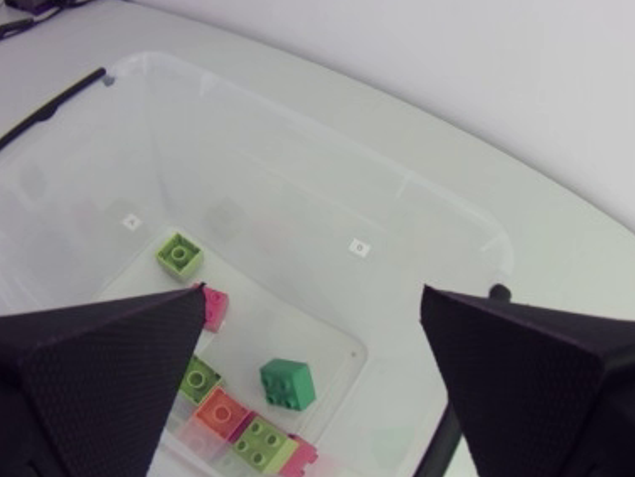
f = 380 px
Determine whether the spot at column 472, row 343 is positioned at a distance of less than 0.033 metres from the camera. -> no
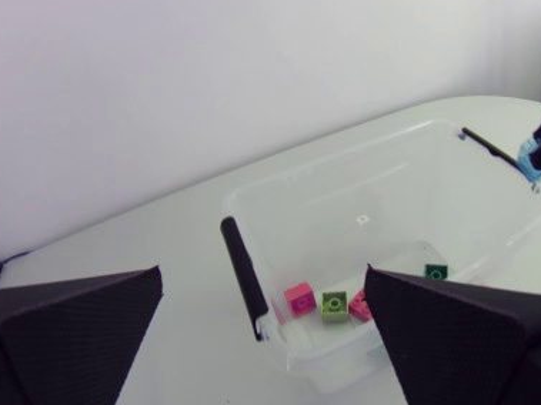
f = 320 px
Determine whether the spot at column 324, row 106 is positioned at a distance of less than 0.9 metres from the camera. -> yes
